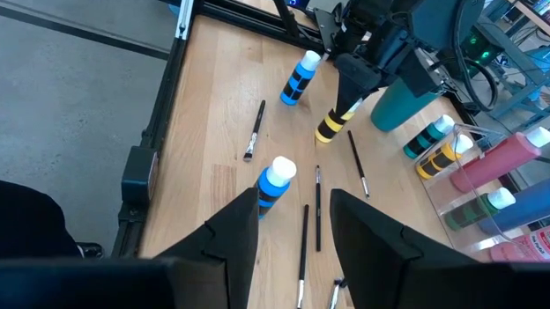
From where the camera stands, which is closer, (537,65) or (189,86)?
(189,86)

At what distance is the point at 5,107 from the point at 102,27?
2.336 feet

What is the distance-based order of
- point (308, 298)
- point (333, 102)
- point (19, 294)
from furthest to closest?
point (333, 102)
point (308, 298)
point (19, 294)

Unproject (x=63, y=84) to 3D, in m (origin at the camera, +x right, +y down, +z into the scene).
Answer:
(-0.969, -0.323, 1.289)

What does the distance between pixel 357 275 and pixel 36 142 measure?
139.0 cm

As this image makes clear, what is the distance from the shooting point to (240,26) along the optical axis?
0.62 meters

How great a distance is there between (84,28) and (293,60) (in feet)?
4.91

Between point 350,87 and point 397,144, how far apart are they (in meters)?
0.23

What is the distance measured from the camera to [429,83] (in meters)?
0.38

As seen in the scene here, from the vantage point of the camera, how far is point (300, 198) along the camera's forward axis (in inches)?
16.18

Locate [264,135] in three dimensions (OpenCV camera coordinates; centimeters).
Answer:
(-1.6, -3.1, 45.7)

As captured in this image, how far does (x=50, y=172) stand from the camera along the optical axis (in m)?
1.05

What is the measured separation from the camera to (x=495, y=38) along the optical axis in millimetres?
2984

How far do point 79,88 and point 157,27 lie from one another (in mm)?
689

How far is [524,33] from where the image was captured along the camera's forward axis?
120.79 inches

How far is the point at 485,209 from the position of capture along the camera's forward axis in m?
0.45

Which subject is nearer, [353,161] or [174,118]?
[174,118]

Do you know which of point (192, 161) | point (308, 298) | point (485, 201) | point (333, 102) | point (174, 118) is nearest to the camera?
point (308, 298)

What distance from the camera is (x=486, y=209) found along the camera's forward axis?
0.45 meters

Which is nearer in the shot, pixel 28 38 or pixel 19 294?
pixel 19 294

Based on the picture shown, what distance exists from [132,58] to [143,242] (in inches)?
60.01

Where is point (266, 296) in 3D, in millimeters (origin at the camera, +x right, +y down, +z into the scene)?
(-9, 156, 315)

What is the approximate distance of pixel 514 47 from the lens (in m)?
2.89
